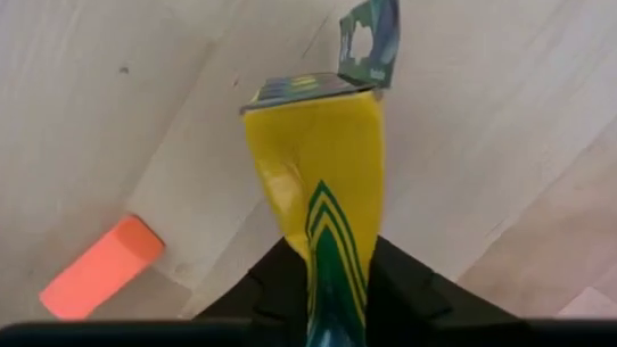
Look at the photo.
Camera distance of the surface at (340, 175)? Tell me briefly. 7.6 centimetres.
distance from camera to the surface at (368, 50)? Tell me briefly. Around 13.8 centimetres.
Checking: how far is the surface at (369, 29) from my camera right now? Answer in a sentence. It's roughly 13.7 centimetres from the lens.
